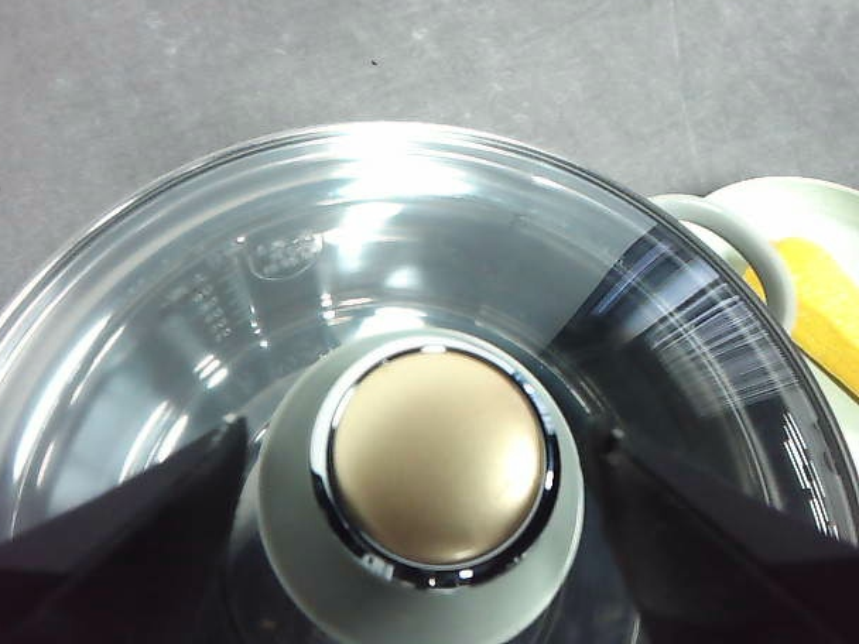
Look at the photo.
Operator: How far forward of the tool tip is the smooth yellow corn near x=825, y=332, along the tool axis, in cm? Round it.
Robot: Roughly 18 cm.
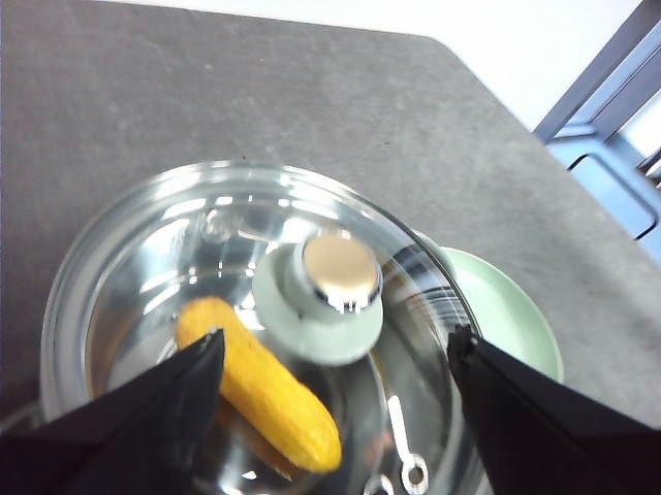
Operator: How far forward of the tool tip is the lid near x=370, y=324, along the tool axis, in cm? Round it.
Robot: Roughly 9 cm.
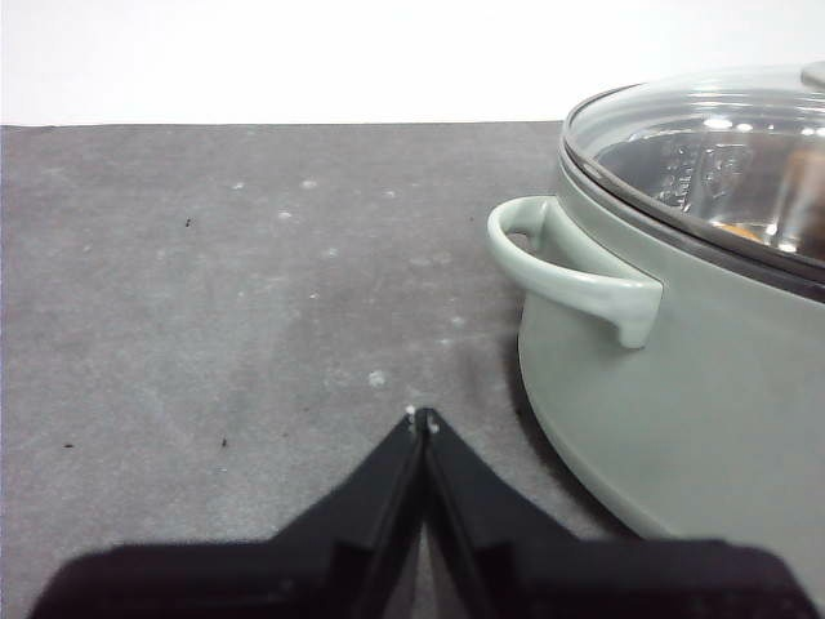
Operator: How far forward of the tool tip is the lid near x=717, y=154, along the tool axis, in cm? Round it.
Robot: Roughly 21 cm.
